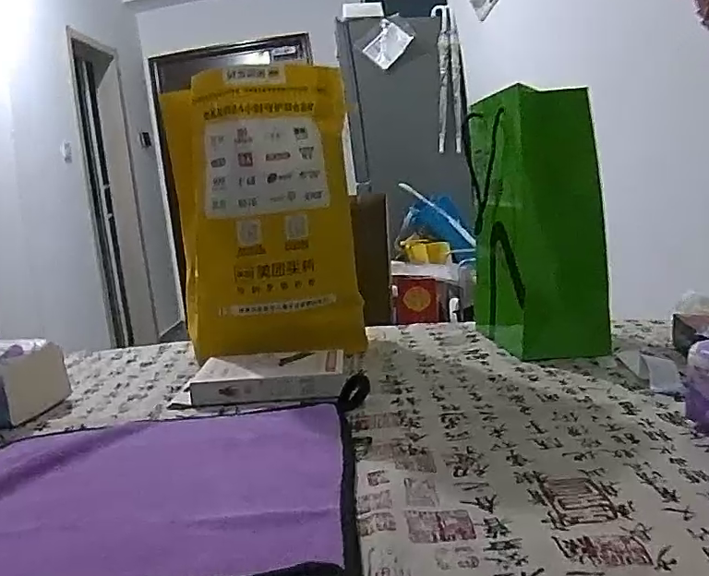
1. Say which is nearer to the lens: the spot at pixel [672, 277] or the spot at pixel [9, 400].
The spot at pixel [9, 400], I think.
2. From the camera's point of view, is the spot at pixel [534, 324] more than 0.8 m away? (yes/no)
No
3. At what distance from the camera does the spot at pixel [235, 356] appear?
I'd say 0.652 m.
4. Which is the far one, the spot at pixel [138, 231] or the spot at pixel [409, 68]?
The spot at pixel [138, 231] is deeper.
